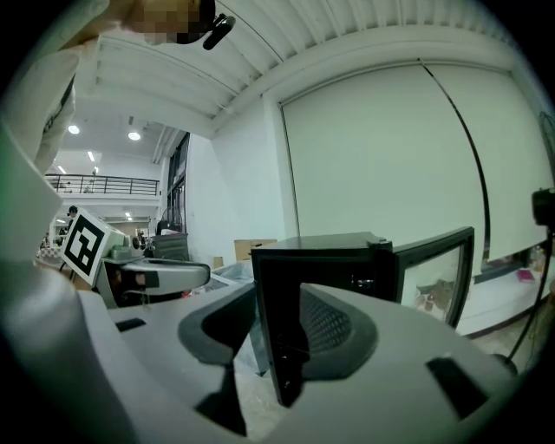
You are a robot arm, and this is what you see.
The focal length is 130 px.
[request] Depth reading at the spot located at x=320, y=260? Answer in a sentence.
[reply] The range from the camera to the spot located at x=320, y=260 is 0.29 m.
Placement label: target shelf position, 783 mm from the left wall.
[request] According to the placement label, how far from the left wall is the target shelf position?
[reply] 783 mm
[request] what depth is the point at x=266, y=229 at
Answer in a sentence.
[reply] The depth of the point at x=266, y=229 is 1.16 m.
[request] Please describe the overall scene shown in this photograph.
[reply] The photograph is a wide-angle view of a bright indoor space with white walls and a ribbed ceiling. A dark, box-like appliance with its door open stands in front of a gripper, and a person is partly visible at the upper left. A railing and further work areas can be seen in the background.
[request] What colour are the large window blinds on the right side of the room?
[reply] The blinds are white with a slightly greenish tint.
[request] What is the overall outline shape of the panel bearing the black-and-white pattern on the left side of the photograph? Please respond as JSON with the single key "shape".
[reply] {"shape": "square"}
[request] How far back from the lens is the point at x=244, y=116? Answer in a sentence.
[reply] The point at x=244, y=116 sits 1.36 m from the camera.
[request] Please verify whether the lens is less than 0.56 m from the point at x=249, y=242. Reply YES or NO.
[reply] NO
